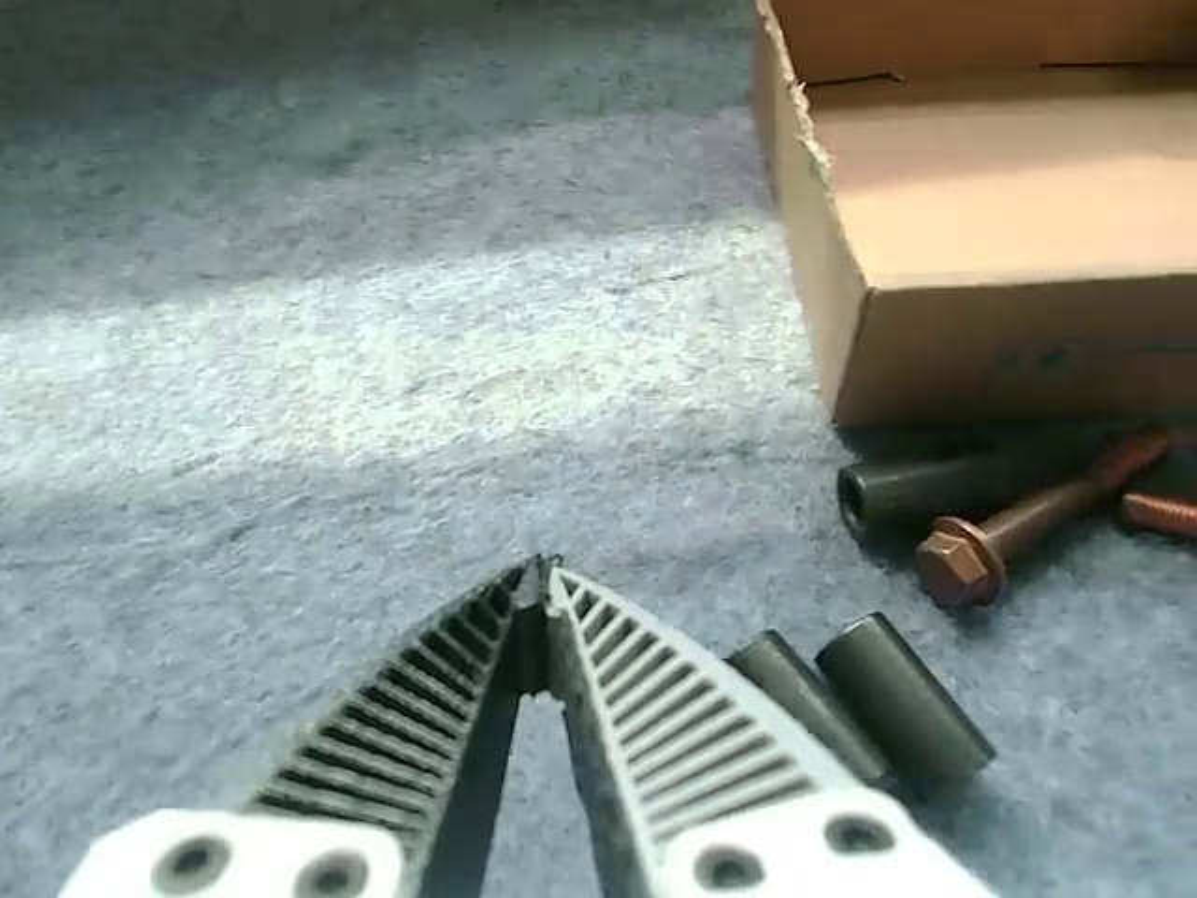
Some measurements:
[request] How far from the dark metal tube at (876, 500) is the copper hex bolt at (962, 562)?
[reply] 0.022 meters
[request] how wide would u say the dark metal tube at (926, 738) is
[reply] 0.017 meters
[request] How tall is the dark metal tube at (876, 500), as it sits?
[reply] 0.016 meters
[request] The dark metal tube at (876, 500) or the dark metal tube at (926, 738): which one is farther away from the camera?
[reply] The dark metal tube at (876, 500)
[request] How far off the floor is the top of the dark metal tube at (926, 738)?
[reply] 0.015 meters
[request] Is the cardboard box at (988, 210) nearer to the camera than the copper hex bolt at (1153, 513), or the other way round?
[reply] The copper hex bolt
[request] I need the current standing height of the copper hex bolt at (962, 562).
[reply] 0.017 meters
